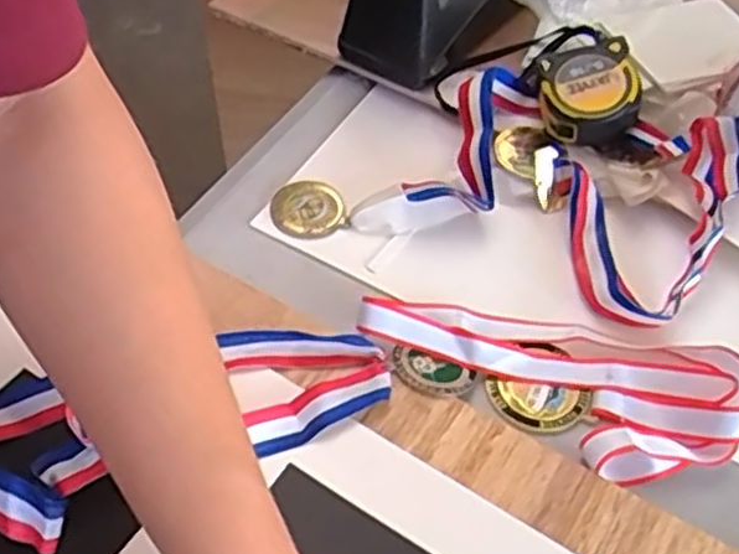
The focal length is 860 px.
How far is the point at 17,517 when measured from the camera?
1.282 ft

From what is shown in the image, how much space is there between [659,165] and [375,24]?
0.22 meters

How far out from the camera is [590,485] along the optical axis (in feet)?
1.47

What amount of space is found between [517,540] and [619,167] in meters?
0.28

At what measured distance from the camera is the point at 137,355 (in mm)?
316

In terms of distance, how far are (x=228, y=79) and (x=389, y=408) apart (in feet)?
2.29

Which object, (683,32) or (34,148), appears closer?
(34,148)

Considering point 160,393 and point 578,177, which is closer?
point 160,393

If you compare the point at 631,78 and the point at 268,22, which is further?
the point at 268,22

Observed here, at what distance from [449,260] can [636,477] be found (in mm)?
176

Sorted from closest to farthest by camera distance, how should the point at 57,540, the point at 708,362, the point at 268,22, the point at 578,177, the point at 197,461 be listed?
1. the point at 197,461
2. the point at 57,540
3. the point at 708,362
4. the point at 578,177
5. the point at 268,22

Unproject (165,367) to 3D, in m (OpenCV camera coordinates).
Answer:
(-0.075, 0.033, 0.314)

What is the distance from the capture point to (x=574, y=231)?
57.2 centimetres

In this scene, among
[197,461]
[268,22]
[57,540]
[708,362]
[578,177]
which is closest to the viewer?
[197,461]

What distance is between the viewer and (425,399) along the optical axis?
1.547 ft

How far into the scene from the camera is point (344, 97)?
646 millimetres

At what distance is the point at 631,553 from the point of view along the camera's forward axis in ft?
1.40

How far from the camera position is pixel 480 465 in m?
0.45

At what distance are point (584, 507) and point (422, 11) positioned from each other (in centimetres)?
33.9

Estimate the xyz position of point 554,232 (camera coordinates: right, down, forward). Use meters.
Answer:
(0.124, -0.030, 0.574)

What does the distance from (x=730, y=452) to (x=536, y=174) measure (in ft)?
0.70

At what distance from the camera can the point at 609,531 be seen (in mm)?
433

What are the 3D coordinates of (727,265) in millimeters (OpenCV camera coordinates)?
(229, -8, 552)
